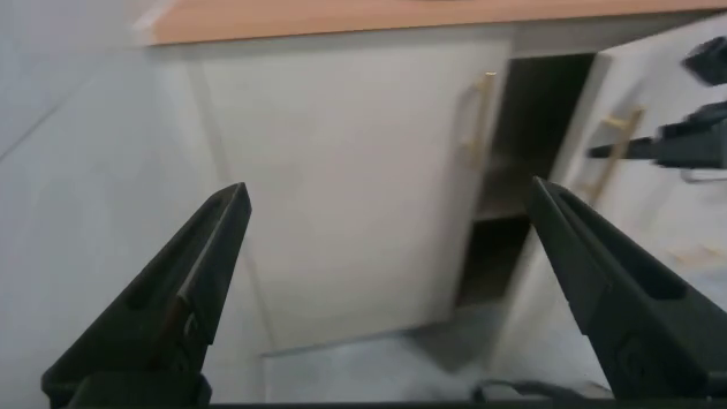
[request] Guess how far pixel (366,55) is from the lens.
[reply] That's 0.413 m.
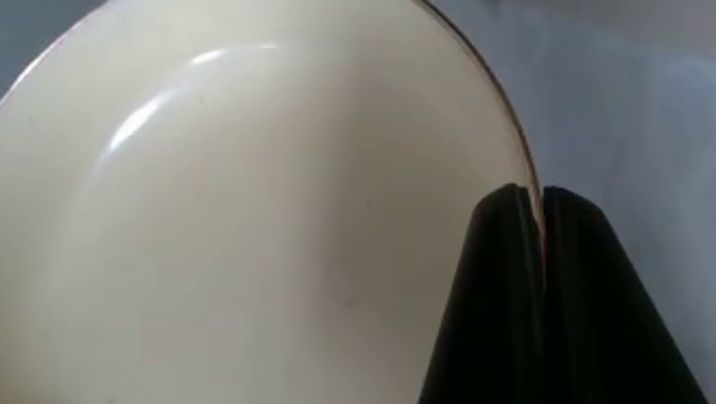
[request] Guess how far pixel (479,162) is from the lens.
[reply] That's 0.134 m.
